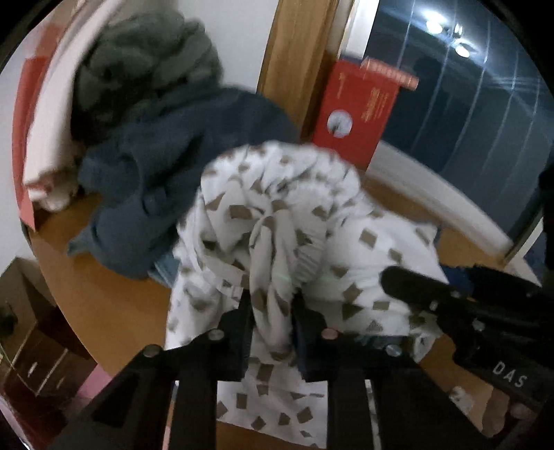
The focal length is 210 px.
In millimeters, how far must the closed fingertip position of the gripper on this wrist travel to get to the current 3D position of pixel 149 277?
168

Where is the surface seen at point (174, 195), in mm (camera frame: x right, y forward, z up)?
(-81, 158, 33)

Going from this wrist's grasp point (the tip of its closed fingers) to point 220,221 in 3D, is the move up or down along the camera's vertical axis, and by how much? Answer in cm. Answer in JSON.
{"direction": "up", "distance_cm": 4.3}

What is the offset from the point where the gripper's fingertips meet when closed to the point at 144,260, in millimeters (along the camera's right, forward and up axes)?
(-121, 42, 12)

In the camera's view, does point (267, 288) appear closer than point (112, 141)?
Yes

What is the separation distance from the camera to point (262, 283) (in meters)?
0.10

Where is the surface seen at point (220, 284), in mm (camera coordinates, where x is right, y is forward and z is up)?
(-31, 118, -28)

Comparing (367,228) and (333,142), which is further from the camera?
(333,142)

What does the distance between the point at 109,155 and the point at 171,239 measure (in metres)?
0.12

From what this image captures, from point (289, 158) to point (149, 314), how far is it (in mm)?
202

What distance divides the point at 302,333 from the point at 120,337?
0.653ft

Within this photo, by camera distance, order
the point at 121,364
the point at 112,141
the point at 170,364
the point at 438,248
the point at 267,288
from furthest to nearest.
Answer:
the point at 438,248 > the point at 112,141 > the point at 121,364 > the point at 267,288 > the point at 170,364

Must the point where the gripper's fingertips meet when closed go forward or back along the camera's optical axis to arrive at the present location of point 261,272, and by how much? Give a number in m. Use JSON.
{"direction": "back", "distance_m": 0.034}

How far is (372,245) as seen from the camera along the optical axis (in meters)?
0.12

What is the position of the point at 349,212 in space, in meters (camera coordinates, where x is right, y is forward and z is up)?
(0.050, 0.135, 0.016)

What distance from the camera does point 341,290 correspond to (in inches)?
4.63

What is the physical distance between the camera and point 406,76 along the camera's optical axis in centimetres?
22.2

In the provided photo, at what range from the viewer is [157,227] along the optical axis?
150mm

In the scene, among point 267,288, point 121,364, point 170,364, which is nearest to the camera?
point 170,364

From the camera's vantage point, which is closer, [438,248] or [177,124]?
[177,124]

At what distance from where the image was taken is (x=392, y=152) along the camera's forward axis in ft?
1.32

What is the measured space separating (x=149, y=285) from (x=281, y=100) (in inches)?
13.20

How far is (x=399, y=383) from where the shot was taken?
4.7 cm

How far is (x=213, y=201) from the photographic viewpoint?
0.397 feet

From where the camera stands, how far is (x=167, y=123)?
8.44 inches

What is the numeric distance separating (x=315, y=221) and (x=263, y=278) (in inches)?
1.79

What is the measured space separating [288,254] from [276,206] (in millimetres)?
32
